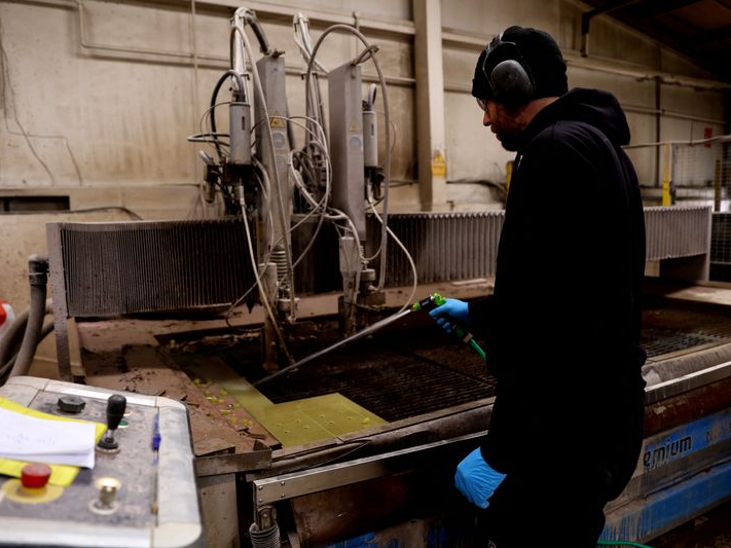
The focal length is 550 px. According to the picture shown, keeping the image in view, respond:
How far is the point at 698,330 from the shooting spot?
273 centimetres

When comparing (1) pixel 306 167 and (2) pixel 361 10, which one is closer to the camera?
(1) pixel 306 167

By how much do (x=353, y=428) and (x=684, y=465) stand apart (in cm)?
144

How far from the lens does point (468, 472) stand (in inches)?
49.8

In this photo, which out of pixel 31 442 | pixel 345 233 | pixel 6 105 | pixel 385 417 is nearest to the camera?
pixel 31 442

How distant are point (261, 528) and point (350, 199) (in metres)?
1.18

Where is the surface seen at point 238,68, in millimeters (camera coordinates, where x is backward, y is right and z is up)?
(-1974, -459, 739)

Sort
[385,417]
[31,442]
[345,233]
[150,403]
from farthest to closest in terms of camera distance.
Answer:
[345,233]
[385,417]
[150,403]
[31,442]

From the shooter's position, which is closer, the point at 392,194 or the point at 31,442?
the point at 31,442

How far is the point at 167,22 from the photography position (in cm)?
390

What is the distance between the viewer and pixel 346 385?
198cm

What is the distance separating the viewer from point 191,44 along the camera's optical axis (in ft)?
13.1

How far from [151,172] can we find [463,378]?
9.53ft

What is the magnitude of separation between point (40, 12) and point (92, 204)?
48.9 inches

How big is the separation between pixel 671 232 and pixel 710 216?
505 millimetres

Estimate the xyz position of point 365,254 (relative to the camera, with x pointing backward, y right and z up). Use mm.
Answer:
(-2354, -1, 83)

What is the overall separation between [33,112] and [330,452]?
11.0ft

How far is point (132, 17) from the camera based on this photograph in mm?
3781

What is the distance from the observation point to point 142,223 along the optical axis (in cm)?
192

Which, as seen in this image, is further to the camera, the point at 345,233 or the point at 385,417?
the point at 345,233

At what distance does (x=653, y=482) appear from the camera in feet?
6.67

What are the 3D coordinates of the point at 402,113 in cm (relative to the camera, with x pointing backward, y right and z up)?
(-499, 33, 145)

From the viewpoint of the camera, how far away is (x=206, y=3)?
395cm
